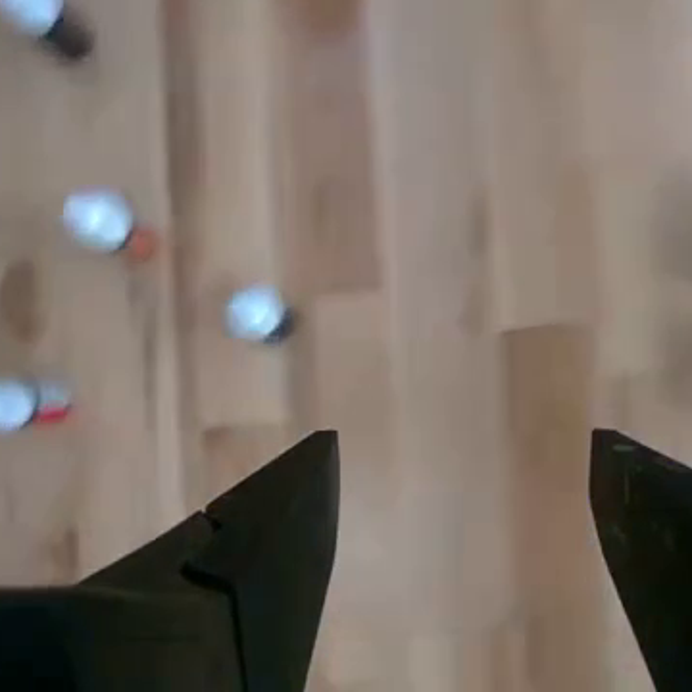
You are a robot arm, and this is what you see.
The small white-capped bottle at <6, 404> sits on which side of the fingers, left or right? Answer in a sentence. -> Pretty sure it's left.
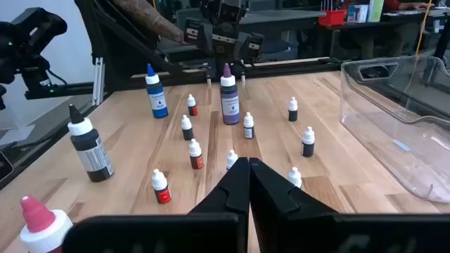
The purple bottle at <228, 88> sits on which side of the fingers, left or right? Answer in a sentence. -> Pretty sure it's left.
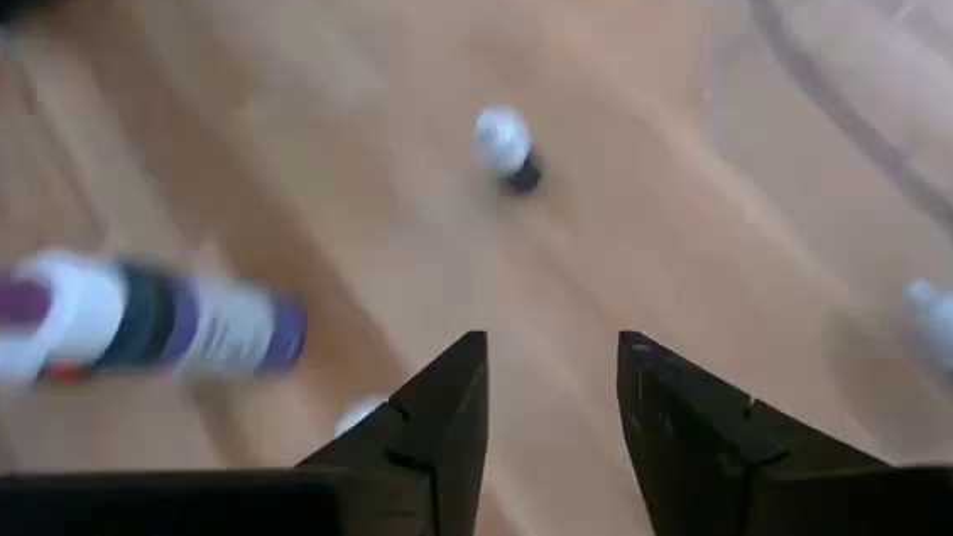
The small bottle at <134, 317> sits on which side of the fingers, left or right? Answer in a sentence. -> Pretty sure it's left.
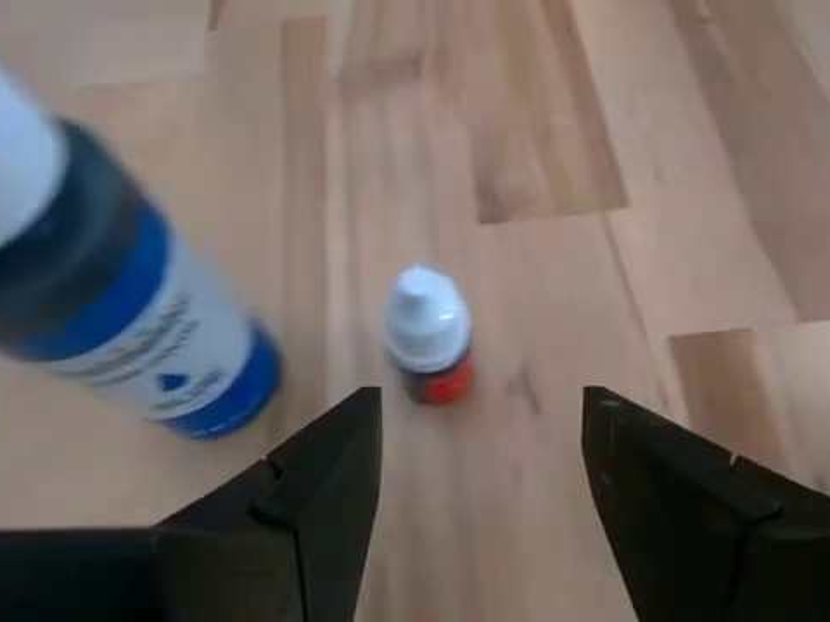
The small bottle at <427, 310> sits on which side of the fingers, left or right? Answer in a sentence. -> Pretty sure it's left.
